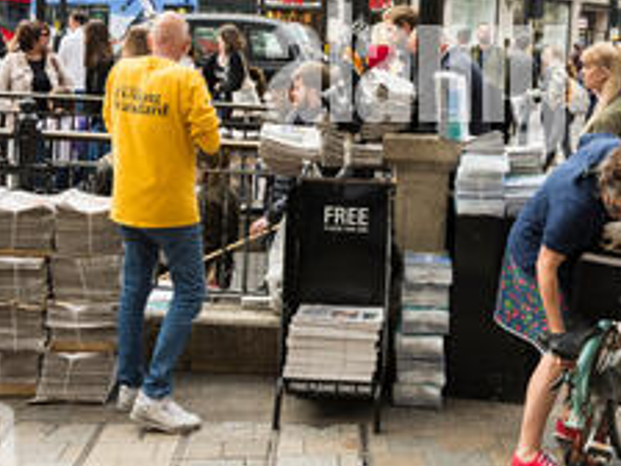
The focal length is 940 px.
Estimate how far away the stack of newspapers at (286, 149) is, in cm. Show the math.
Edge pixels: (258, 150), (322, 150)
Physical size ≈ 31.8 cm
Apparent size = 322 - 258 = 64 px
Depth = focal length * physical size / apparent size = 940 * 31.8 / 64 = 467.1 cm
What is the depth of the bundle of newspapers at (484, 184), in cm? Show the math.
Edge pixels: (478, 151), (478, 216)
Physical size ≈ 33.1 cm
Apparent size = 216 - 151 = 65 px
Depth = focal length * physical size / apparent size = 940 * 33.1 / 65 = 478.7 cm
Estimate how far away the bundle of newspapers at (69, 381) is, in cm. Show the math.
Edge pixels: (39, 377), (115, 378)
Physical size ≈ 37.7 cm
Apparent size = sqrt((115 - 39)^2 + (378 - 377)^2) = 76 px
Depth = focal length * physical size / apparent size = 940 * 37.7 / 76 = 466.3 cm
